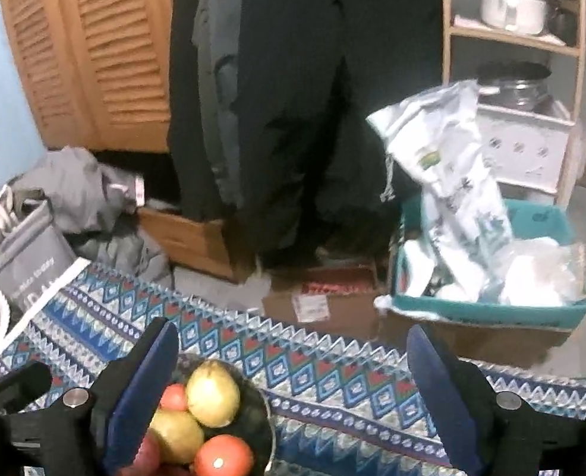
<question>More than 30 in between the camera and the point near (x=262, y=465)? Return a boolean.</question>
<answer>false</answer>
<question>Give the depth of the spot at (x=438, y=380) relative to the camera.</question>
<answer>3.5 in</answer>
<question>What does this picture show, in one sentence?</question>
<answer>It shows a gripper's view of a cluttered room, with a dark container of colourful fruit-like items on a blue patterned cloth in front of boxes, a teal bin and hanging dark fabric.</answer>
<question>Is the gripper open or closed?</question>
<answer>It is open.</answer>
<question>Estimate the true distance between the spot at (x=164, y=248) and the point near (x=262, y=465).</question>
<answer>34.9 in</answer>
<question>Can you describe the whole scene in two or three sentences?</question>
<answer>Two dark gripper fingers reach over a surface covered with a blue patterned cloth, where a dark round container holds red, orange and yellowish fruit-like items. Behind it are cardboard boxes, a teal bin with plastic bags in it, and dark fabric hanging down. Shelves with a pot stand at the right, and a wooden slatted panel and grey cloth are at the left.</answer>
